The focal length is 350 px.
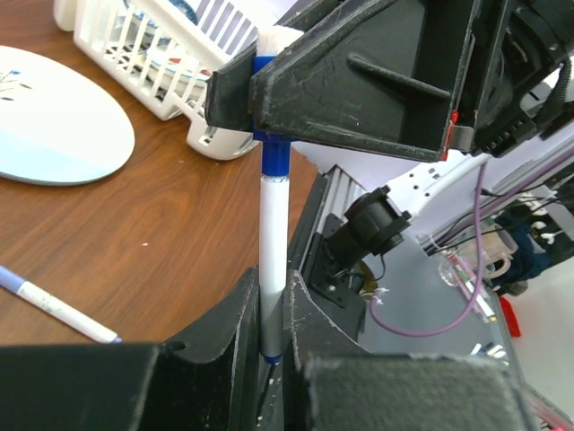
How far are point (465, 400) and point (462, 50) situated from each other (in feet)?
0.41

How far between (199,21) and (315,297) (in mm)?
752

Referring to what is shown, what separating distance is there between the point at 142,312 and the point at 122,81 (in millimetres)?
350

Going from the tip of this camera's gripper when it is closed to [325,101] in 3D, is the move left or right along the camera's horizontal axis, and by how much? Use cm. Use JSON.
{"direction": "right", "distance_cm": 1.7}

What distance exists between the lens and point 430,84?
126 millimetres

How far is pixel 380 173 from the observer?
82.2 centimetres

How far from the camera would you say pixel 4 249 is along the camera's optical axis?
301mm

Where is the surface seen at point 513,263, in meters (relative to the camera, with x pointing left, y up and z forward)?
(-0.823, -0.168, 1.291)

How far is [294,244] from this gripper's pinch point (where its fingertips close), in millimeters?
412

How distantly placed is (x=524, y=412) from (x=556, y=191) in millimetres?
881

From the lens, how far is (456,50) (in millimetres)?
122

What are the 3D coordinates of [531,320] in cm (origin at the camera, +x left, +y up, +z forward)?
(-173.9, -74.0, 251.9)

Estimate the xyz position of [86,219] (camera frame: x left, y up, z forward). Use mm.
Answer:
(217, -1, 365)

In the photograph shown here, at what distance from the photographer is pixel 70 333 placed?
29.4 centimetres

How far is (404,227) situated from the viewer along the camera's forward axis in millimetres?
495

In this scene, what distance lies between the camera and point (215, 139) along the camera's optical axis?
0.51m

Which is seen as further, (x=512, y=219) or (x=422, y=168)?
(x=512, y=219)

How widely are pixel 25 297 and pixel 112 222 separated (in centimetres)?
11.6

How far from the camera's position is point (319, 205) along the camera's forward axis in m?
0.69

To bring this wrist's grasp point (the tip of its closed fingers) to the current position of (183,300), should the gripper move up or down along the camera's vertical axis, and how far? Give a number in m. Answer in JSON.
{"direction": "down", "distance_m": 0.065}

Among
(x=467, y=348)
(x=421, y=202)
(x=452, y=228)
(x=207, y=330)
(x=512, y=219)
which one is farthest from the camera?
(x=512, y=219)

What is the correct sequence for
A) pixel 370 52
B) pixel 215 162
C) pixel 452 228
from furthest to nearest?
1. pixel 452 228
2. pixel 215 162
3. pixel 370 52

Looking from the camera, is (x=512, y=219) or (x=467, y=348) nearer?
(x=467, y=348)

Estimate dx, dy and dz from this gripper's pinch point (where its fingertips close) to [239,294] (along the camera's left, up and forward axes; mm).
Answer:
(9, 0, -38)

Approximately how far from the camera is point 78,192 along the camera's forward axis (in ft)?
1.24

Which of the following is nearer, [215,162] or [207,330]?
[207,330]

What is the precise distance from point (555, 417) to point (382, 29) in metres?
0.11
